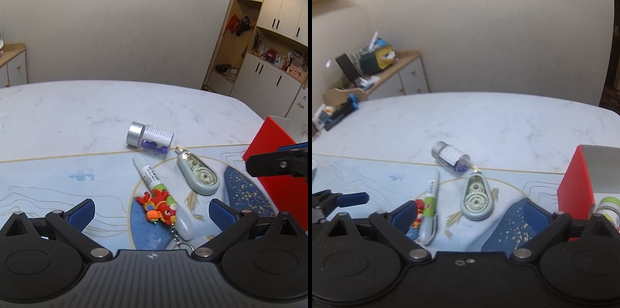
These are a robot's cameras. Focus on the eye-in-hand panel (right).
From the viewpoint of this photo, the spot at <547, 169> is 11.9 inches away.
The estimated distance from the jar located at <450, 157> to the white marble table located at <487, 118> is 7.0 inches.
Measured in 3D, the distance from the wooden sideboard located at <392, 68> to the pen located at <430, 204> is 35.8 inches.
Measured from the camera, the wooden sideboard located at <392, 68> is 34.3 inches away.
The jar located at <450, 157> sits 12.0 inches from the camera.
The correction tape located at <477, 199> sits 10.5 inches from the camera.
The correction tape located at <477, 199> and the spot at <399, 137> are 10.8 inches apart.
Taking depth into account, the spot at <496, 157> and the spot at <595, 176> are 7.5 inches apart.
